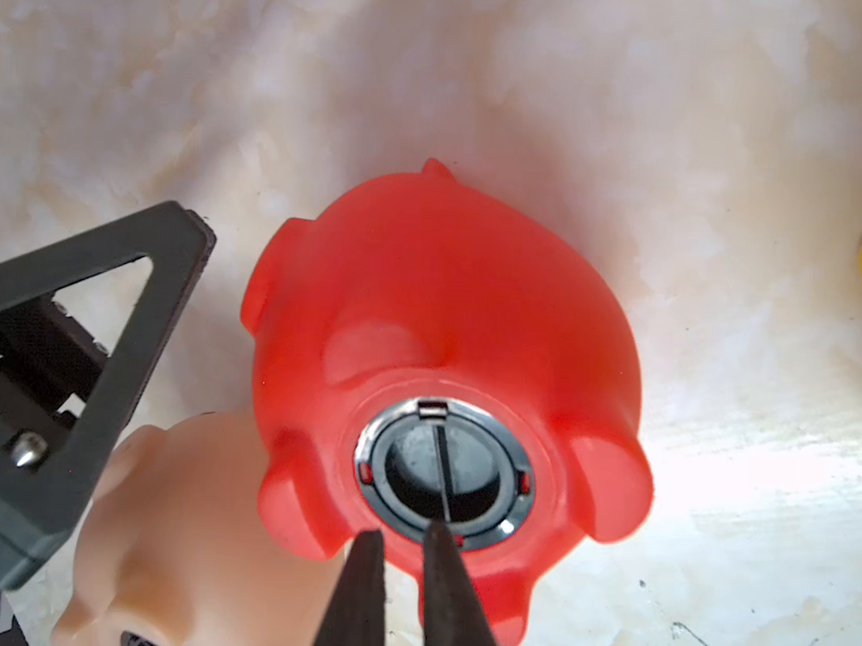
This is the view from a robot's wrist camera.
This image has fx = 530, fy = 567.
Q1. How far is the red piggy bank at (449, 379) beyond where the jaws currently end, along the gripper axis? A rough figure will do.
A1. Moving straight along its axis, the tool tip reaches the level of the red piggy bank at (449, 379) after 0.03 meters.

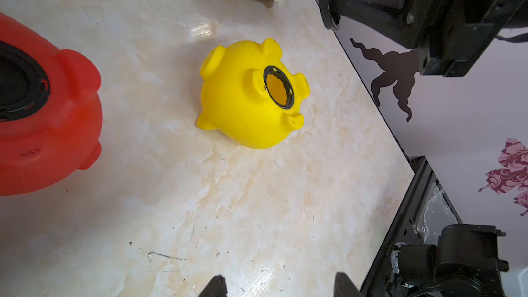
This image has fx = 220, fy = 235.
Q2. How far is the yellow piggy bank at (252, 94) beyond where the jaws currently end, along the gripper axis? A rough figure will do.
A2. Moving straight along its axis, the tool tip reaches the level of the yellow piggy bank at (252, 94) after 0.14 meters.

